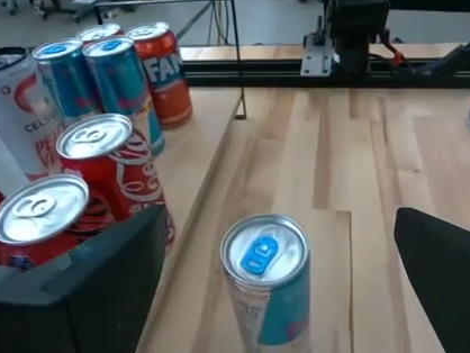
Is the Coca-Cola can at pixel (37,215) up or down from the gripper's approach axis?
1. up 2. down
2.
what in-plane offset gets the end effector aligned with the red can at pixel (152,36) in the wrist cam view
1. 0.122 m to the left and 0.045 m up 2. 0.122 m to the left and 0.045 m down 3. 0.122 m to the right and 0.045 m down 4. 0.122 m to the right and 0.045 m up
1.
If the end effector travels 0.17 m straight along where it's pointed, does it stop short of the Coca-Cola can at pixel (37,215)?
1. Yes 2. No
2.
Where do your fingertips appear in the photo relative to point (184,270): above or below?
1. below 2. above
2.
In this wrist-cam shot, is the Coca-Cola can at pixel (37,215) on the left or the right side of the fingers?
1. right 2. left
2.
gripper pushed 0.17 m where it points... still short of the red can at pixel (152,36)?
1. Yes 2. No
1.
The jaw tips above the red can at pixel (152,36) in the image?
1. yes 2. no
2.
